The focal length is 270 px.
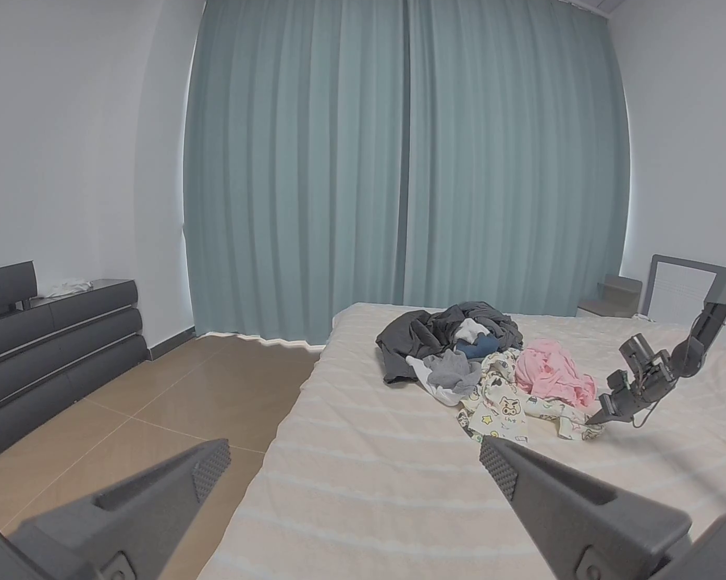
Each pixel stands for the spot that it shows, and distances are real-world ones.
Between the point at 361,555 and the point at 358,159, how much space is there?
175.5 cm

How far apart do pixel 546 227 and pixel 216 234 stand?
225.6 cm

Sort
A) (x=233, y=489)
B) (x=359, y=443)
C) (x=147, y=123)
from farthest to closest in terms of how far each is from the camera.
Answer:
(x=147, y=123) > (x=233, y=489) > (x=359, y=443)

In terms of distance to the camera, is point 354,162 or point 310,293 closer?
point 354,162

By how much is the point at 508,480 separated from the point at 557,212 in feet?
6.551

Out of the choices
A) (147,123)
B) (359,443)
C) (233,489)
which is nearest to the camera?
(359,443)

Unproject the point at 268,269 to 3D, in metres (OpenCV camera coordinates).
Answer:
(-0.655, -0.144, 1.803)

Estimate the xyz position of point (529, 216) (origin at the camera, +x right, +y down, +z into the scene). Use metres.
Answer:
(1.067, -0.485, 1.557)

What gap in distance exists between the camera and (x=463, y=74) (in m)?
1.423

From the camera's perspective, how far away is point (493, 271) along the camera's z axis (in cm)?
163.7

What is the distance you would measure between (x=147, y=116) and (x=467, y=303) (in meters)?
2.106

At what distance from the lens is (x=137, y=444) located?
768mm

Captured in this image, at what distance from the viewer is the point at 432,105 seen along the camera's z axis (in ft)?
4.853

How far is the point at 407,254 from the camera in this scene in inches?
64.93

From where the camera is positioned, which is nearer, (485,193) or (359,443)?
(359,443)

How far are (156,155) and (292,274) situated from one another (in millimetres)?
1247

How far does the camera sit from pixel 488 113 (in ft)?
4.798

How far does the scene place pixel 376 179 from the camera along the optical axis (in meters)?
1.590

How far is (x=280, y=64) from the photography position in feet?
4.910

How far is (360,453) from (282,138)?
1.824 meters

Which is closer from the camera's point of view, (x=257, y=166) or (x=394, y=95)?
(x=394, y=95)

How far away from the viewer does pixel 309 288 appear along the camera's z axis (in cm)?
176.7

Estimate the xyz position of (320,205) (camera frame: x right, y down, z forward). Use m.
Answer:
(-0.267, -0.534, 1.663)
